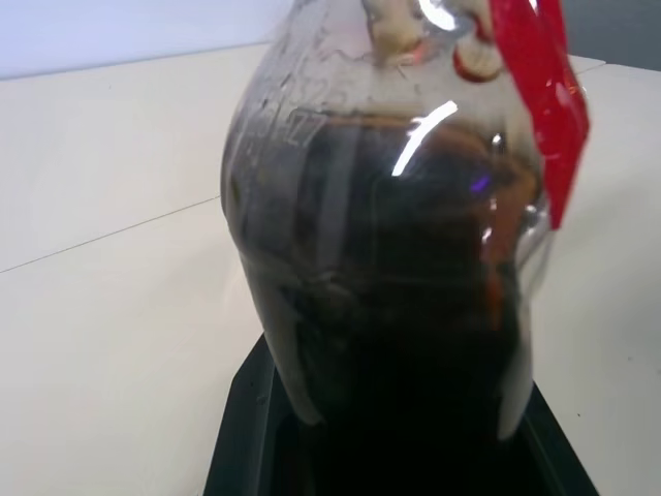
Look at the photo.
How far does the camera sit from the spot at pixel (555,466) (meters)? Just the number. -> 0.059
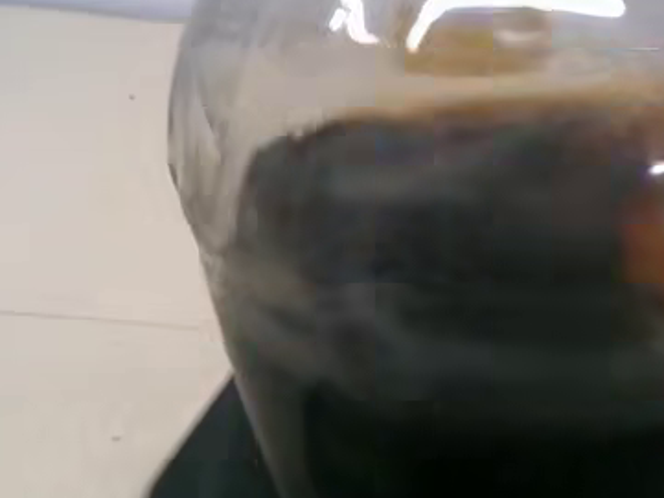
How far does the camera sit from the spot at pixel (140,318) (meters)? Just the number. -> 0.204
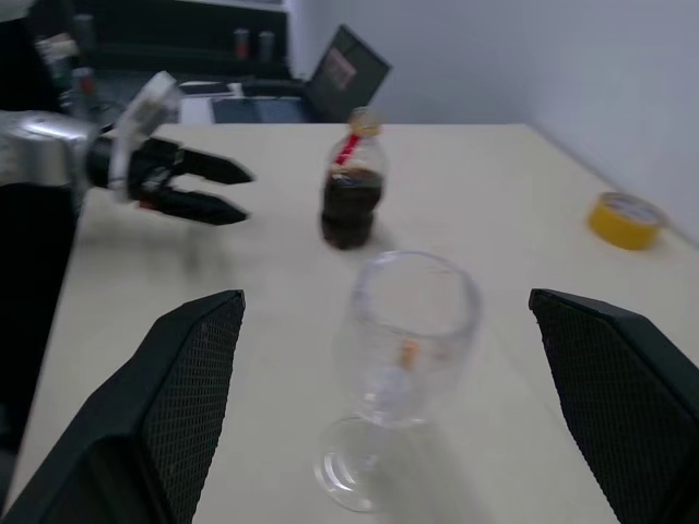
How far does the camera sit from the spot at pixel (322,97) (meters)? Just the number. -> 1.016
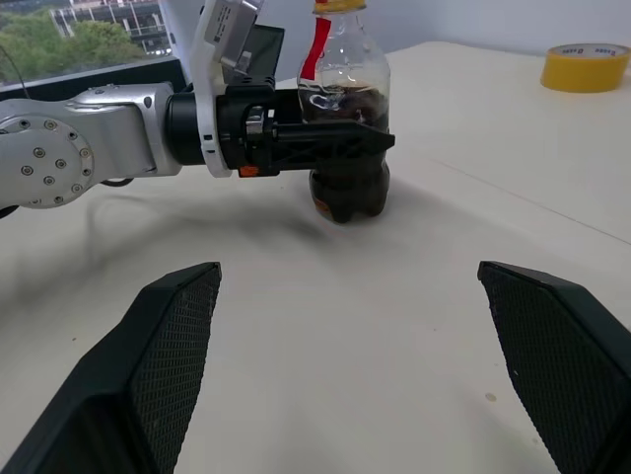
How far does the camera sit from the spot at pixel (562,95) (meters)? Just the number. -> 0.463
